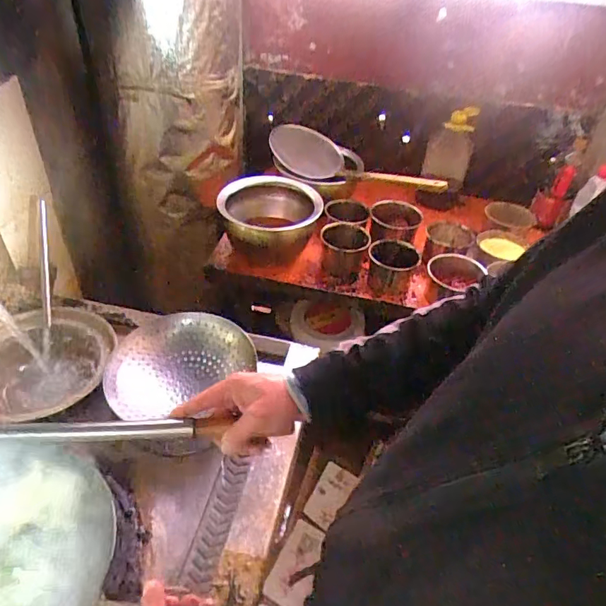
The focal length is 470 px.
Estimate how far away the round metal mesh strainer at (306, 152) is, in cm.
150.7
